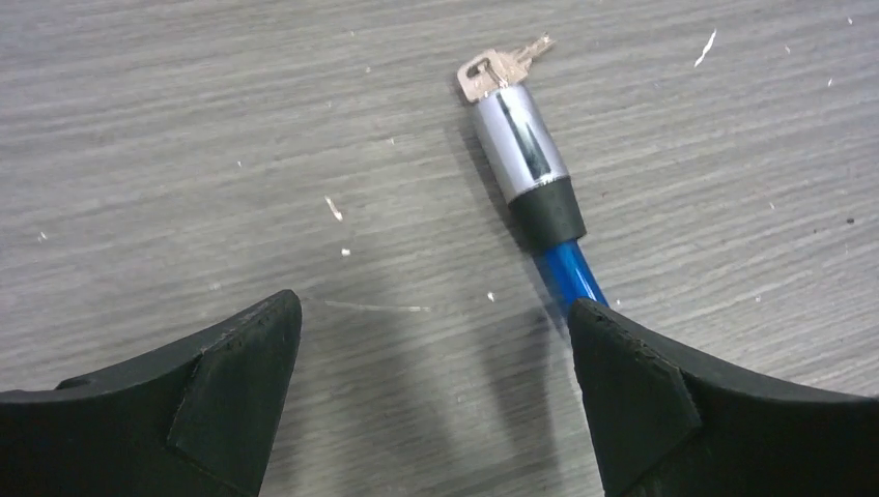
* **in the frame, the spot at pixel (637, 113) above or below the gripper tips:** above
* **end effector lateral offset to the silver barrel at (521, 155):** 3.2 centimeters to the right
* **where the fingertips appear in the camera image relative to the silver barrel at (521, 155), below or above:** below
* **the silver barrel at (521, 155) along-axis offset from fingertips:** 4.5 centimeters
